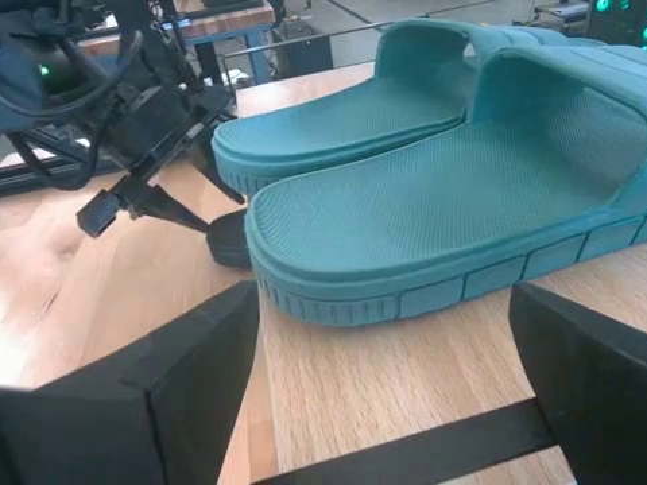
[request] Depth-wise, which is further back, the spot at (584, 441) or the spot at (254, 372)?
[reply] Between the spot at (584, 441) and the spot at (254, 372), the more distant from the lens is the spot at (254, 372).
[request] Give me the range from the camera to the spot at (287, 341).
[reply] From where the picture was taken, the spot at (287, 341) is about 15.8 centimetres away.
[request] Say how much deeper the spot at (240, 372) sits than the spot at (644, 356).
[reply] Along the optical axis, the spot at (240, 372) is offset behind the spot at (644, 356) by 3.5 centimetres.
